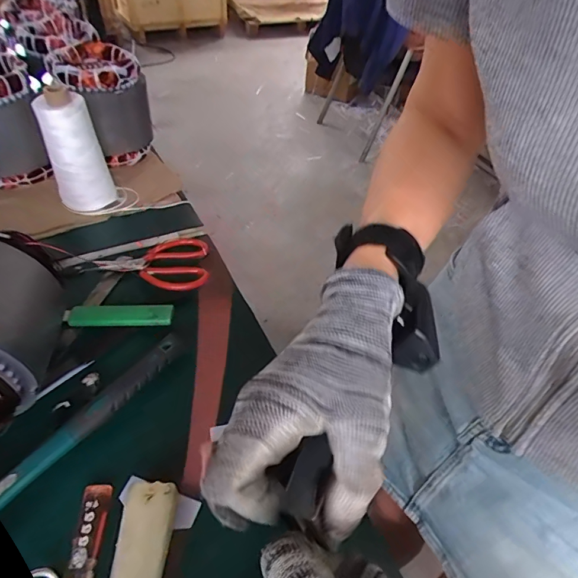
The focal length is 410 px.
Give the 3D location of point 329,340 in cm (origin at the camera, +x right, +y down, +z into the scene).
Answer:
(2.1, 2.7, 21.1)

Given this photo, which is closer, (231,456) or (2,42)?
(231,456)

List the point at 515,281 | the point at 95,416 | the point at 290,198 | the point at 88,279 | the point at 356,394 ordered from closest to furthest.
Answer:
the point at 356,394
the point at 515,281
the point at 95,416
the point at 88,279
the point at 290,198

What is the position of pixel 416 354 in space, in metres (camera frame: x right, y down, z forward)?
(0.084, 0.043, 0.270)

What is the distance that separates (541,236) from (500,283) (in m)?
0.042

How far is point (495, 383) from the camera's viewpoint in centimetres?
31.1

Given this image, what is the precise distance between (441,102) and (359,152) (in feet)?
7.247

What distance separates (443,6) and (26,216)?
0.574 meters

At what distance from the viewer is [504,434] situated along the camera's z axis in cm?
31.6

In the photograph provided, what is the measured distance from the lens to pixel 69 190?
0.578 meters

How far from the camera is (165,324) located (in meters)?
0.472

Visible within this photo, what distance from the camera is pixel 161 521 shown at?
0.326 metres

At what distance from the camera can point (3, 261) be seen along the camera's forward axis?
0.363 metres

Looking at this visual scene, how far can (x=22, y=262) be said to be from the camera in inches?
14.92

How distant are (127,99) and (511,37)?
0.705 m

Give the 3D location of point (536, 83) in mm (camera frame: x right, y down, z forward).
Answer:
(103, -86, 171)

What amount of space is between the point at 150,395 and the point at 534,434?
1.130 ft

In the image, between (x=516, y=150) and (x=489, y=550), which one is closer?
(x=516, y=150)

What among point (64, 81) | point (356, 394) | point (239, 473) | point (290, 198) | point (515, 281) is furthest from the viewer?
point (290, 198)

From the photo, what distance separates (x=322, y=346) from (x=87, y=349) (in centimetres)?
34.5

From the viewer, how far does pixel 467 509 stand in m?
0.397

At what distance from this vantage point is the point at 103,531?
0.334m

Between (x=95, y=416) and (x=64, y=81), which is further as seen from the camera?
(x=64, y=81)
